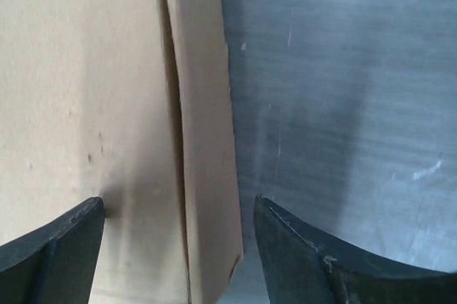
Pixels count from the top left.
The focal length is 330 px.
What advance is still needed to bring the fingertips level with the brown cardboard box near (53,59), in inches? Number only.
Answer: 1.8
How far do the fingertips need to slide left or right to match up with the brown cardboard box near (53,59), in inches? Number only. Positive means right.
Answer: -2.1
